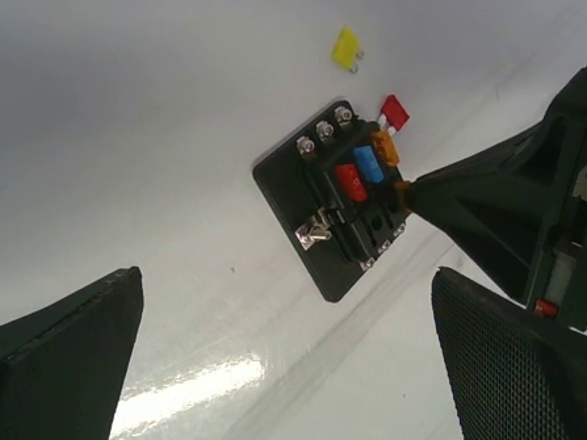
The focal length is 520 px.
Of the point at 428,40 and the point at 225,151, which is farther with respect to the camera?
the point at 428,40

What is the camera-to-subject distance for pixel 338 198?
9.81 inches

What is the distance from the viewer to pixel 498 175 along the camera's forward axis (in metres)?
0.205

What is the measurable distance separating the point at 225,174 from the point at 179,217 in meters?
0.030

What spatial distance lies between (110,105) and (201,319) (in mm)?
100

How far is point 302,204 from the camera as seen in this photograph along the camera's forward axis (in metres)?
0.255

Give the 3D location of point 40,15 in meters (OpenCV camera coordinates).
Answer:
(-0.093, -0.075, 0.185)

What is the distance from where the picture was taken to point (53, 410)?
92 mm

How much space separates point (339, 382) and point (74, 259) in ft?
0.515

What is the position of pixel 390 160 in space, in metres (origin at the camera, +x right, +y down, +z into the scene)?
(0.049, -0.030, 0.262)

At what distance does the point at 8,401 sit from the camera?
0.078m

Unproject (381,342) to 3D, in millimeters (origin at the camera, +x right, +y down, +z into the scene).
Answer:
(51, 71, 300)

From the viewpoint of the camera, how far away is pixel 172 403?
22.4 cm

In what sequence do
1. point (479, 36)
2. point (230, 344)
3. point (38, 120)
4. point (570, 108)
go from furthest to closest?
point (479, 36)
point (230, 344)
point (38, 120)
point (570, 108)

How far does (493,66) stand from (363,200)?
6.92 inches

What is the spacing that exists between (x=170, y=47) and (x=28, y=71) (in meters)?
0.058

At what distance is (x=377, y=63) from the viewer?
290 millimetres

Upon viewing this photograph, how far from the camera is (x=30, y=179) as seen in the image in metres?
0.186

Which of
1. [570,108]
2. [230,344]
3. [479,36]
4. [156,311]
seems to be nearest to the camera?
[570,108]

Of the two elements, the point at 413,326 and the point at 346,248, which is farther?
the point at 413,326

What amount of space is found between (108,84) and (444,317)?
0.501ft

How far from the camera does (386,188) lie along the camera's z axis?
266 millimetres
